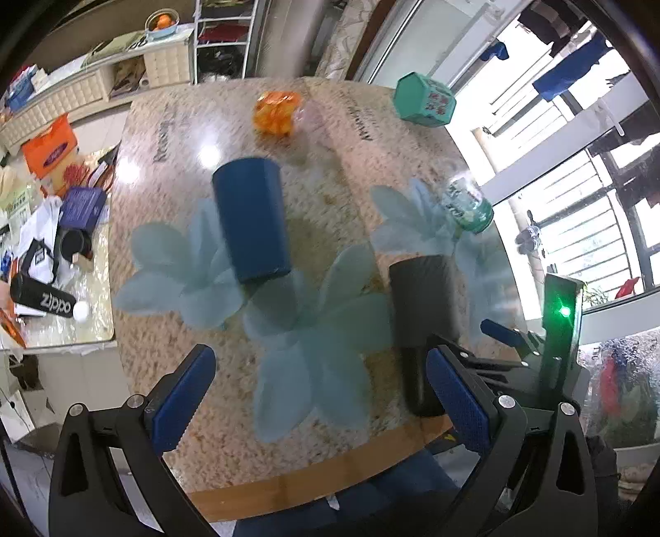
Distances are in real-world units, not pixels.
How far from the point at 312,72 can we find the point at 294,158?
1.58 m

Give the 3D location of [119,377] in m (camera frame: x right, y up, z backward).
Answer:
(-0.745, -0.371, -0.635)

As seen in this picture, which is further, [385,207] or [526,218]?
[526,218]

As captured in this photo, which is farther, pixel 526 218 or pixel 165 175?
pixel 526 218

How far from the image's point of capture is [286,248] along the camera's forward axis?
0.772 ft

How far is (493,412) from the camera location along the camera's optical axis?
6.0 centimetres

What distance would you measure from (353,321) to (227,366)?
0.494 feet

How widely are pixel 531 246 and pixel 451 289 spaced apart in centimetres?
213.6

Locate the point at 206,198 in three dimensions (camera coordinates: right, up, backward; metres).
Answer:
(-0.144, 0.092, -0.273)

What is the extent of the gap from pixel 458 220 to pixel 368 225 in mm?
177

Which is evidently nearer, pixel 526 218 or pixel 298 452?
pixel 298 452

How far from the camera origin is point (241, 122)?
1.032ft

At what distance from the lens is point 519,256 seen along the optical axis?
1.69m

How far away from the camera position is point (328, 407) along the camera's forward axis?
256 mm

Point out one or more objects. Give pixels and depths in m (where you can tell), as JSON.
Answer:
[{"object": "cluttered side table", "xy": [54, 248]}, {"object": "teal hexagonal box", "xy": [424, 100], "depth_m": 0.354}, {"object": "speckled table", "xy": [338, 173], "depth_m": 0.338}, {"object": "dark blue cup", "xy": [252, 219], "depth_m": 0.222}]

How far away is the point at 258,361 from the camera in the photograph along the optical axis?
24.8cm

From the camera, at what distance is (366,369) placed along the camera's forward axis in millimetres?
280

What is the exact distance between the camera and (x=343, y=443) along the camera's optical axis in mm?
249
